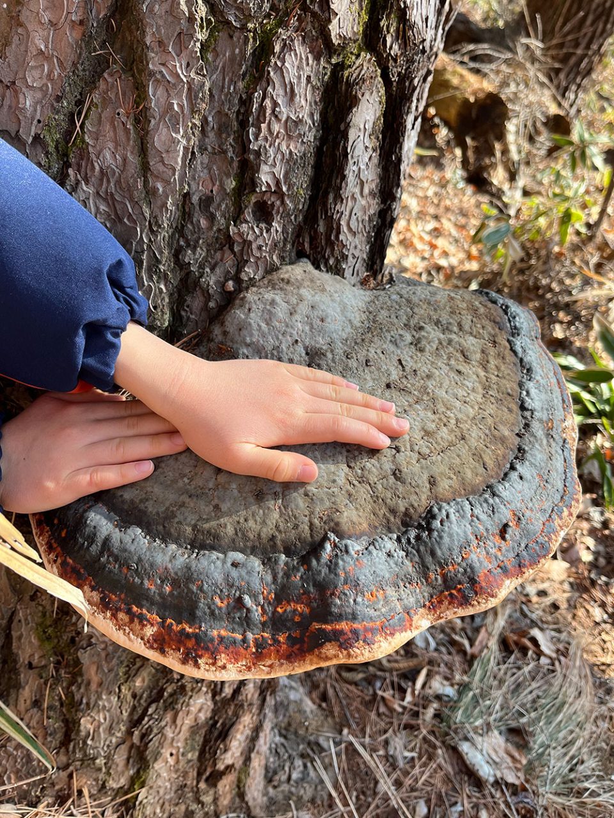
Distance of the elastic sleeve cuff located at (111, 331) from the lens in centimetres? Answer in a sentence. The distance from the camera to the elastic sleeve cuff located at (111, 331) is 35.3 cm.
